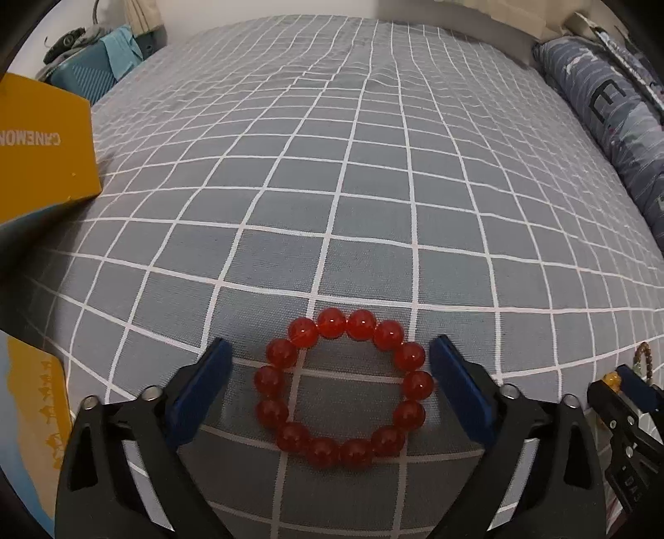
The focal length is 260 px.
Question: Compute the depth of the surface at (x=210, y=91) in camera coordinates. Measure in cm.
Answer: 29.4 centimetres

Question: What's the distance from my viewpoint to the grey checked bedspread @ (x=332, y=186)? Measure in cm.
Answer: 16.4 centimetres

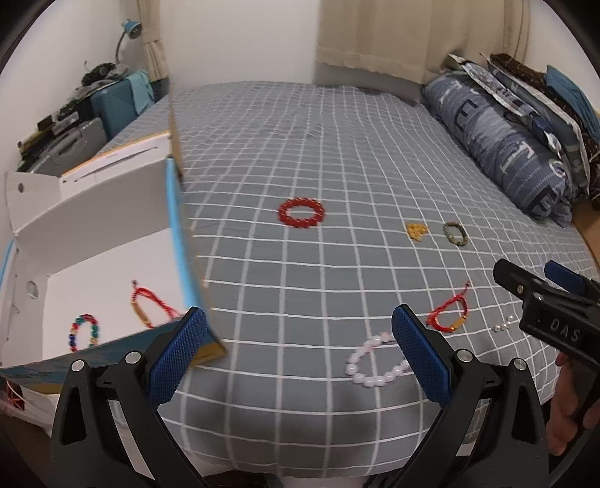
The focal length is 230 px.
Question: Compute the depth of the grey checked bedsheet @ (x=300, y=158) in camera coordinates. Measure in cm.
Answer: 52.4 centimetres

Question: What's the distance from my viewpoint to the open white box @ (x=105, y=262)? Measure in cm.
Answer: 27.4 centimetres

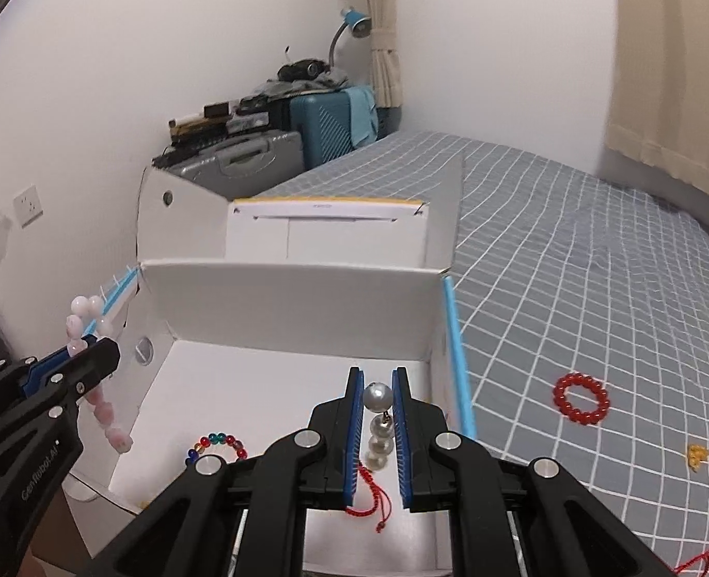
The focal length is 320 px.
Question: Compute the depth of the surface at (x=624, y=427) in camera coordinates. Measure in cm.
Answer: 23.2 centimetres

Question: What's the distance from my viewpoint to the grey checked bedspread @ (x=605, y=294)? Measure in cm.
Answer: 43.8 centimetres

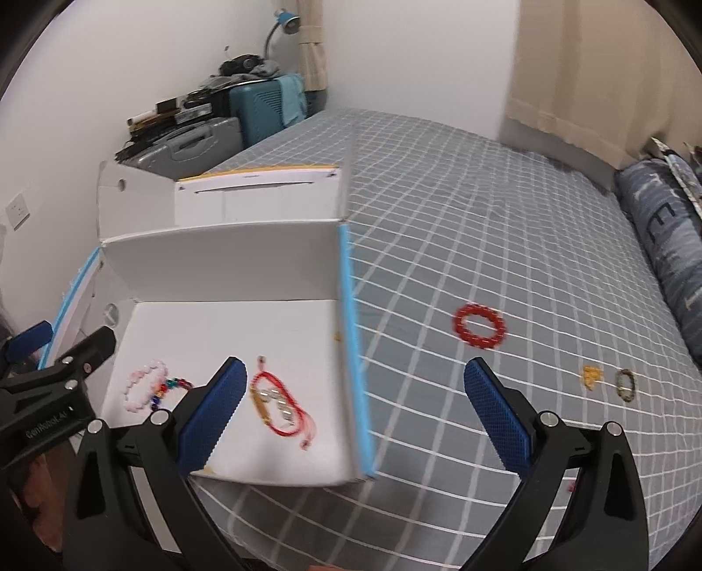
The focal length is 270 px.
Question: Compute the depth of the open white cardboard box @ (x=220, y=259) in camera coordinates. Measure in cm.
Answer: 28.5 centimetres

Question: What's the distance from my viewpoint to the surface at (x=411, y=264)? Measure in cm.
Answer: 41.7 centimetres

